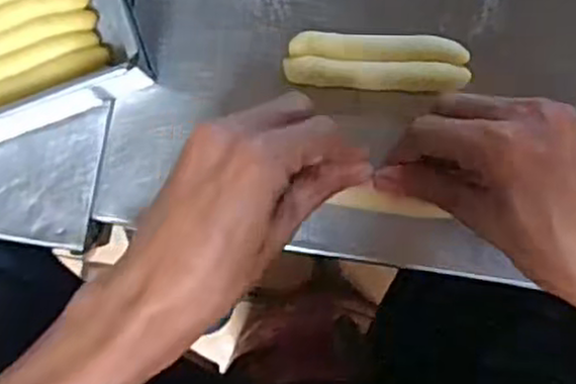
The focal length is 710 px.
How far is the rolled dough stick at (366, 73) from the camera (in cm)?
41.1
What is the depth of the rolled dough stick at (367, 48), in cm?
41.2
